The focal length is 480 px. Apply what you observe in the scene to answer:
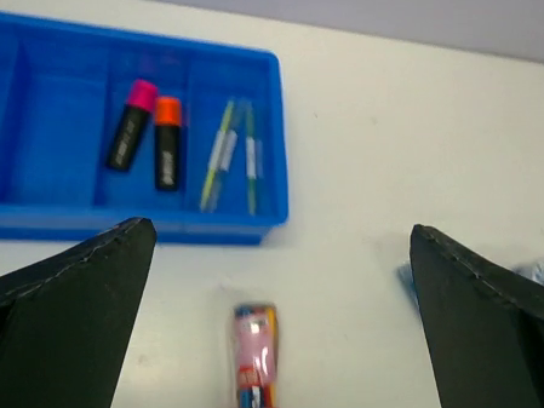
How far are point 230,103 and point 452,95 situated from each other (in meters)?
0.34

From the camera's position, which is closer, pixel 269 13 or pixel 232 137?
pixel 232 137

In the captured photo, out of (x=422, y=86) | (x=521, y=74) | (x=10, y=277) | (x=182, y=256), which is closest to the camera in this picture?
(x=10, y=277)

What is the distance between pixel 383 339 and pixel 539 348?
18.53 inches

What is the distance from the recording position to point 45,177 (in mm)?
473

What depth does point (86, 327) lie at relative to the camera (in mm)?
109

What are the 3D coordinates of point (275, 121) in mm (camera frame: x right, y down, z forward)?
(4, -83, 476)

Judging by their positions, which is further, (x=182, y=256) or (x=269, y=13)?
(x=269, y=13)

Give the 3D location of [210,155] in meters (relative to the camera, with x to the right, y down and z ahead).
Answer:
(-0.068, -0.054, 0.530)

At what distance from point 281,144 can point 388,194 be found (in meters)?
0.18

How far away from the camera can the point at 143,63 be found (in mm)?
500

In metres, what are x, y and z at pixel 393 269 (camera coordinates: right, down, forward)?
(0.140, 0.075, 0.547)

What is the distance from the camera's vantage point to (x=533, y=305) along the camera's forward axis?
3.15 inches

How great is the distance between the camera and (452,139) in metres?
0.64

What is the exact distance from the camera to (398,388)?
19.69 inches

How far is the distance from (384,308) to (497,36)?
461 millimetres

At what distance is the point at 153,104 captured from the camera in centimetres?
52.5

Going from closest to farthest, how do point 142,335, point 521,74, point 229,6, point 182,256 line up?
1. point 142,335
2. point 182,256
3. point 229,6
4. point 521,74

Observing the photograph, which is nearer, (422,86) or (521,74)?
(422,86)

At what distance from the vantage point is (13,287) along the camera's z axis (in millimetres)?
93

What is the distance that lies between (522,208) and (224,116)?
1.382 ft

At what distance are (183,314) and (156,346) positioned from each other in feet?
0.12

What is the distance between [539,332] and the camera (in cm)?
6.8
